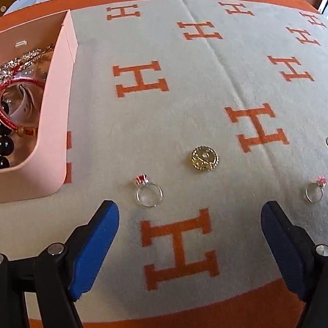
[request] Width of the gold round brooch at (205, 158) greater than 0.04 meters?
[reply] Nope.
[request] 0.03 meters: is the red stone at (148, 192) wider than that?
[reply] Nope.
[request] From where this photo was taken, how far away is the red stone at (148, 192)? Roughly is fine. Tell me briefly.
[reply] Around 0.15 meters.
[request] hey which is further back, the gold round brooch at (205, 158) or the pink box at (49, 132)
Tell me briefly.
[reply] The gold round brooch, it's more distant.
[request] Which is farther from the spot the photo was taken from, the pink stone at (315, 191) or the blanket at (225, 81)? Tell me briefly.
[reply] The blanket is further.
